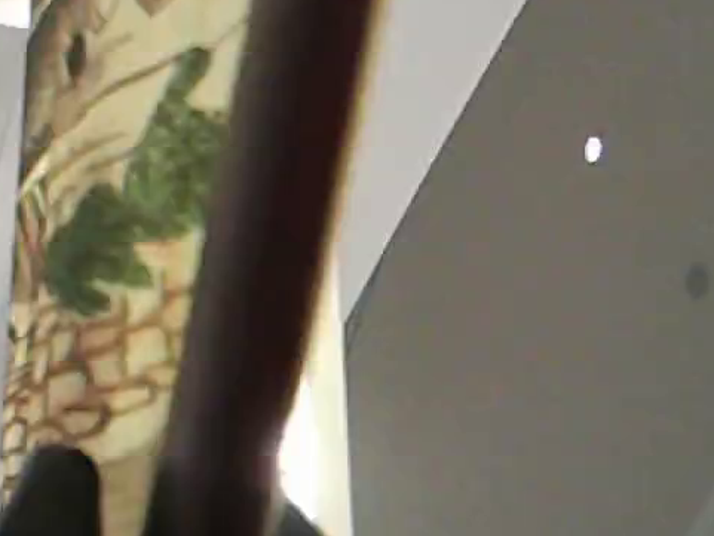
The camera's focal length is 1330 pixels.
Operator: does the camera sit more than 700 centimetres from point column 688, row 449
(yes/no)
Robot: No.
Operator: How far into the scene is point column 661, row 110, counting from the camera? Use centimeters. A rough figure will do. Say it as you would aloud.
Robot: Three hundred twenty-three centimetres.
Operator: Give the depth of point column 506, row 368 relative to the camera. Use centimeters. A rough figure will do. Say it as you would aloud.
Robot: Three hundred thirty-six centimetres.
Operator: Please tell me the depth of point column 489, row 466 as seen from the camera. Use centimeters. A rough figure will do. Say it as you would aloud.
Robot: Three hundred forty-five centimetres.
Operator: What's the spatial distance between point column 489, row 466 and point column 532, row 305? Use centimeters. A rough figure will do. Say it as you would aloud.
Robot: Forty-four centimetres.
Operator: Could you estimate how far point column 604, row 394 is from the camera? Use centimeters. A rough figure will do. Say it as you would aloud.
Robot: Three hundred forty-nine centimetres.
Operator: what depth is point column 705, row 121 at
Use centimeters. A rough figure will do. Say it as you would aloud.
Robot: Three hundred twenty-nine centimetres.
